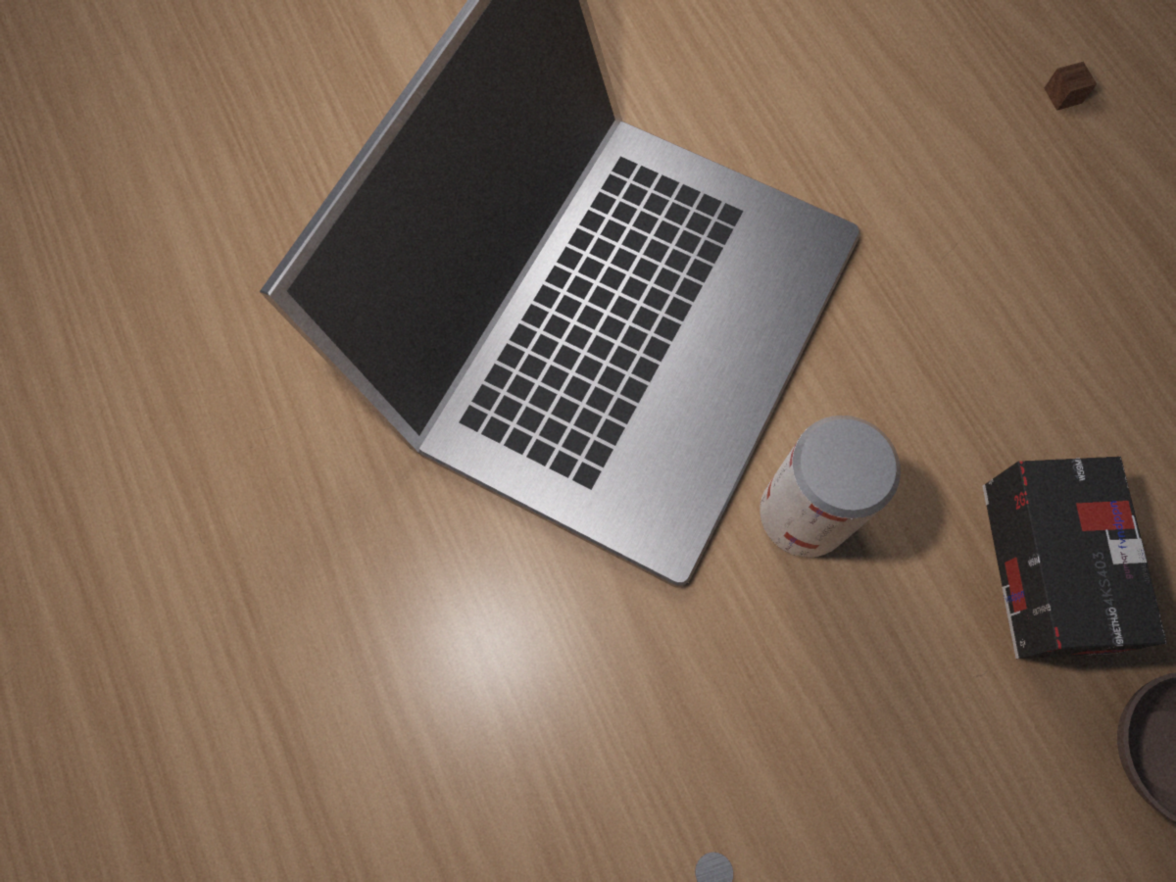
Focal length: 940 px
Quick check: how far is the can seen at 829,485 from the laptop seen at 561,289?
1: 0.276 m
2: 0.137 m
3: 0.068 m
1: 0.276 m
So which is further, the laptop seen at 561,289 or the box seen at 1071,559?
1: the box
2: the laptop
2: the laptop
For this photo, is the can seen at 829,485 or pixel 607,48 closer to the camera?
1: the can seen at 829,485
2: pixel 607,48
1: the can seen at 829,485
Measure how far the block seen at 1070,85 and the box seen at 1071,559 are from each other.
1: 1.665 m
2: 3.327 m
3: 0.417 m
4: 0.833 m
3: 0.417 m
